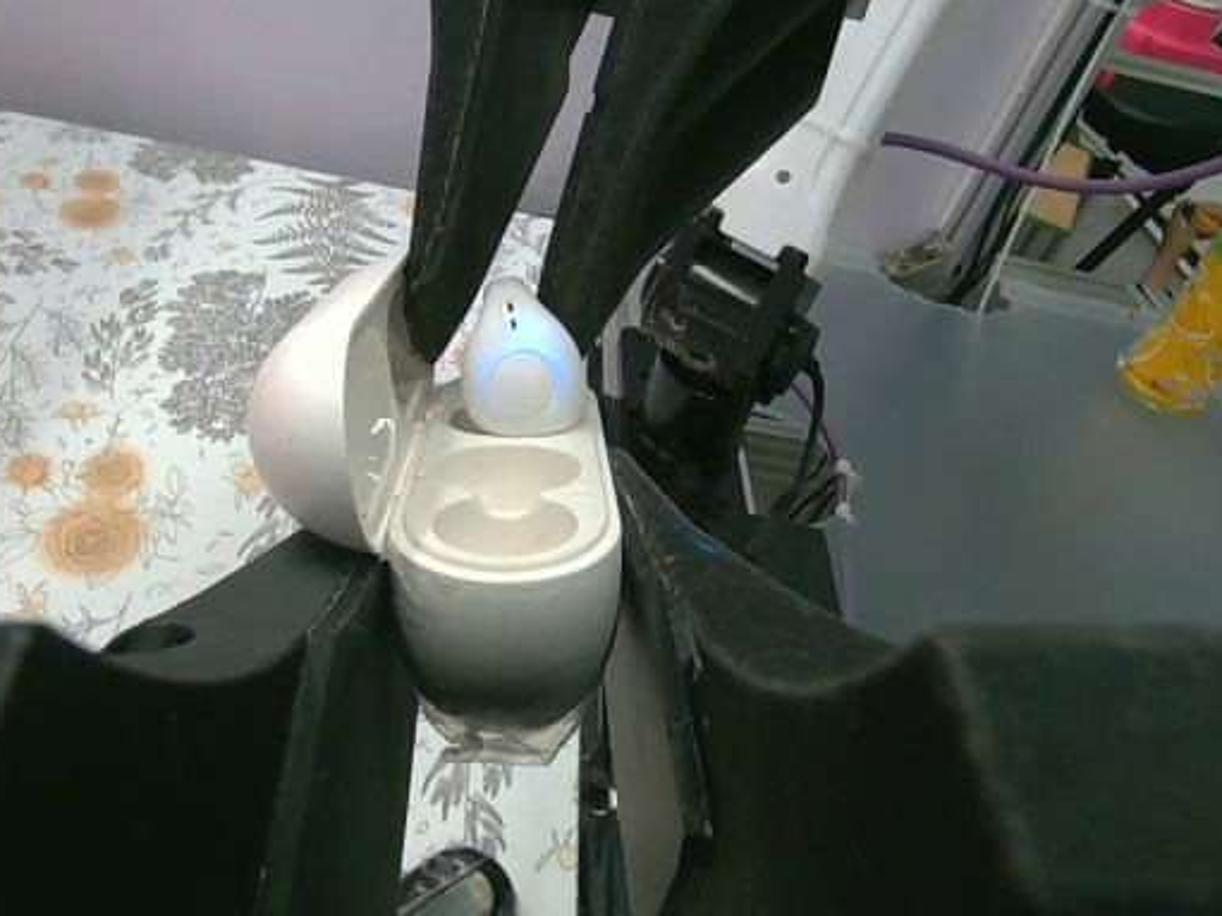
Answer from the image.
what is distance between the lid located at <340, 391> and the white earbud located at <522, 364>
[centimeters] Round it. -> 3 cm
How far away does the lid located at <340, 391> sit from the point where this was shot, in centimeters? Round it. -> 9 cm
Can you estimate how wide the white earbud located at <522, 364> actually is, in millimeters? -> 15 mm
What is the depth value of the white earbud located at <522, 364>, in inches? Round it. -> 5 in
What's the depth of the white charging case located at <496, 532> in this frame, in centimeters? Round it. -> 9 cm
